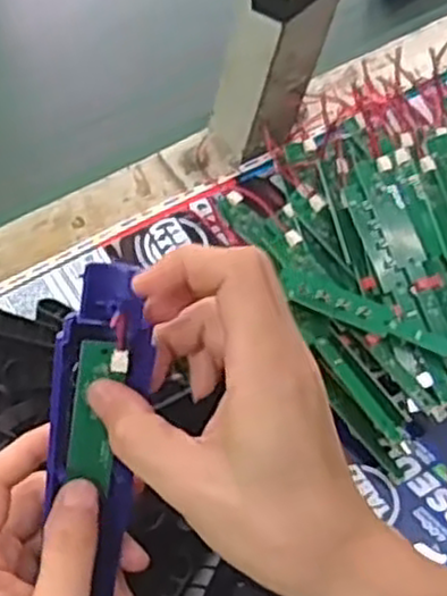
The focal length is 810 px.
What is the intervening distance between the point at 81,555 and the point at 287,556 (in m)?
0.084

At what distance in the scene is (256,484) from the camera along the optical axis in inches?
11.39

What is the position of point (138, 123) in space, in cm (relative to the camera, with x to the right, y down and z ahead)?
(-6.5, -12.9, 63.3)

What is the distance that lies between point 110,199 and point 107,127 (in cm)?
10.3

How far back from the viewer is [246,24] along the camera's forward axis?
1.676 feet

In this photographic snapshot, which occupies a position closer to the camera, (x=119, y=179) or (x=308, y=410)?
(x=308, y=410)

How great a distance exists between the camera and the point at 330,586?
11.43 inches

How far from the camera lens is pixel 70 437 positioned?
328mm

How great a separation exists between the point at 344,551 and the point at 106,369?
115mm

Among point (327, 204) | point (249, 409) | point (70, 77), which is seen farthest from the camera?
point (70, 77)

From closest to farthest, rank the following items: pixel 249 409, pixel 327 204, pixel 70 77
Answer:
pixel 249 409 < pixel 327 204 < pixel 70 77

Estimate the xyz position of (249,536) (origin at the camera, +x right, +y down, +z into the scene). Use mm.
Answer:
(9, 86, 290)

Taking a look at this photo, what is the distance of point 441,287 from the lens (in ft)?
1.667

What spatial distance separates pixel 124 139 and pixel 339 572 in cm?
41.9

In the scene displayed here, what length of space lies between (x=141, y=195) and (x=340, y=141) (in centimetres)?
13.1

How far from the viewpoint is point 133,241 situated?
52.3 cm

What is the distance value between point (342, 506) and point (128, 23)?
0.474 meters

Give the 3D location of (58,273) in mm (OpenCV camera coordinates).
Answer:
(-102, -15, 500)

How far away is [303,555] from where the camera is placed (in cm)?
28.8

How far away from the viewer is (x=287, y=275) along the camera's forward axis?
0.497 metres

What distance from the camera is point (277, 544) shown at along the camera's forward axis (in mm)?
289

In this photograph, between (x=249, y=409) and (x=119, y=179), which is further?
(x=119, y=179)
